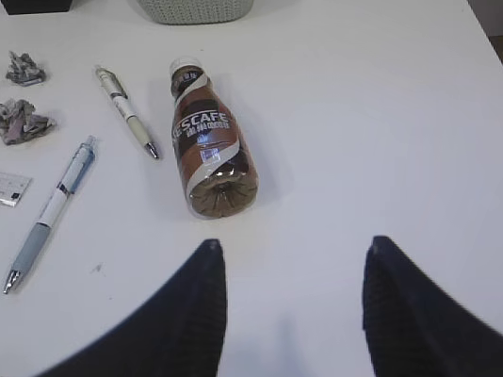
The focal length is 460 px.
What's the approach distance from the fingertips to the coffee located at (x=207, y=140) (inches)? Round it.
9 inches.

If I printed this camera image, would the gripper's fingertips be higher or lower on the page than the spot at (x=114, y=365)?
Higher.

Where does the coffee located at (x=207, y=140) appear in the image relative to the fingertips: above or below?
Above.

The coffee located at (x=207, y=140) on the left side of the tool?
Yes.

